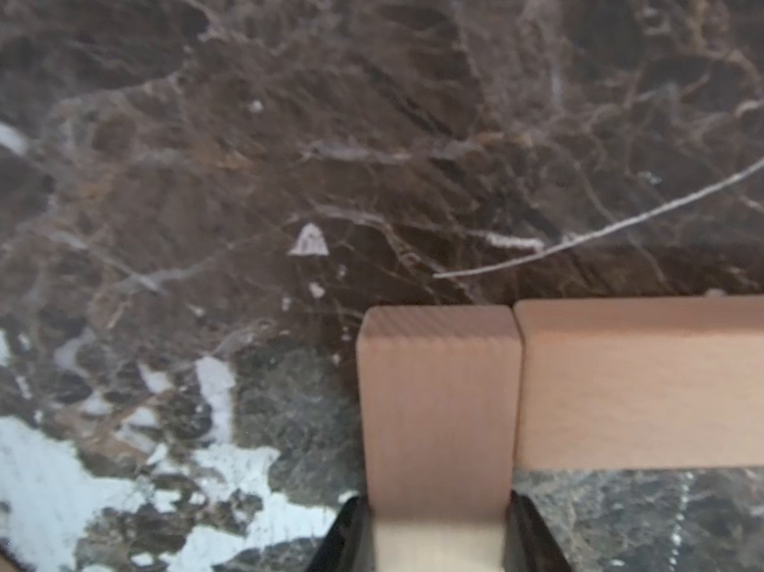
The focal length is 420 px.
Input: What side-to-side motion aligns the claw with the sixth plank located at (x=763, y=385)?
[A] left: 5.9 centimeters
[B] right: 5.9 centimeters
Output: [B] right: 5.9 centimeters
Input: by how far is the sixth plank located at (x=763, y=385) above or below the gripper axis in the wrist cam image
[A] up: 3.8 centimeters
[B] down: 3.8 centimeters
Output: [A] up: 3.8 centimeters
